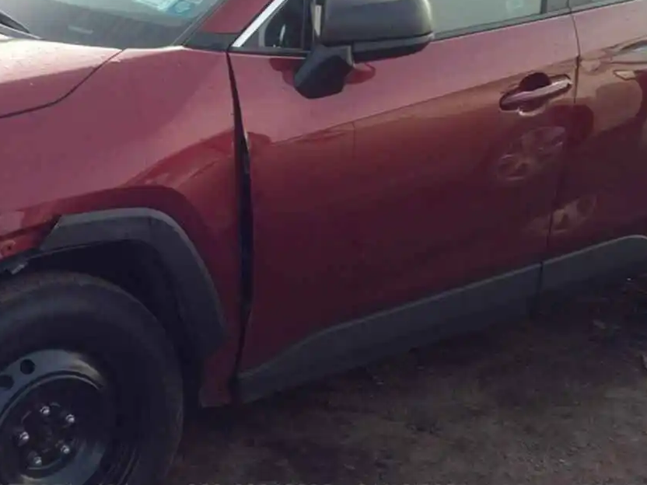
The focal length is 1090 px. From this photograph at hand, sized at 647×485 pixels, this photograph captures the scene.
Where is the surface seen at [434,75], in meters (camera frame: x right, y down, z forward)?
(0.29, -0.45, 2.95)

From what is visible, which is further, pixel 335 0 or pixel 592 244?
pixel 592 244

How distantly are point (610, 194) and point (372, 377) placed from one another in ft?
3.27

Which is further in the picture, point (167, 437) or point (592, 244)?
point (592, 244)

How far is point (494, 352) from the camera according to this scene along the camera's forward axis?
4156 mm

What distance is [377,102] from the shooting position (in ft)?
9.32

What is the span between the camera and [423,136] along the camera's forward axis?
295 centimetres

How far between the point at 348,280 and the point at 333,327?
15 centimetres

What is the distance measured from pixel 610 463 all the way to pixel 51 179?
209 centimetres

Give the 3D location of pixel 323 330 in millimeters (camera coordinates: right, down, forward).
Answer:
(-5, 238, 2992)

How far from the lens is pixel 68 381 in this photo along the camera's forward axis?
249 centimetres

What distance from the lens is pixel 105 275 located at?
8.61 ft

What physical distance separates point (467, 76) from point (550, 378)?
1421 millimetres

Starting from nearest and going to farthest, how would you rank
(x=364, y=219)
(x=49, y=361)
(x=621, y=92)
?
1. (x=49, y=361)
2. (x=364, y=219)
3. (x=621, y=92)

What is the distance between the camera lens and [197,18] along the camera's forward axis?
8.85ft

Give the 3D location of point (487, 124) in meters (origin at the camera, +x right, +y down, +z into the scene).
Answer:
(0.45, -0.33, 3.09)

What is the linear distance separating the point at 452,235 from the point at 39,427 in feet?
4.25

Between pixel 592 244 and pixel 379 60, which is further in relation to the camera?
pixel 592 244

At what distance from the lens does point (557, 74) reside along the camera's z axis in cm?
324

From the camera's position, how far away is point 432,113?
2953 millimetres

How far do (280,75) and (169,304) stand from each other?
630mm

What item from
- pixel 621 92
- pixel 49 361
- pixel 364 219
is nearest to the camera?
pixel 49 361

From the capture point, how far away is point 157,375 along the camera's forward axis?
8.69 feet
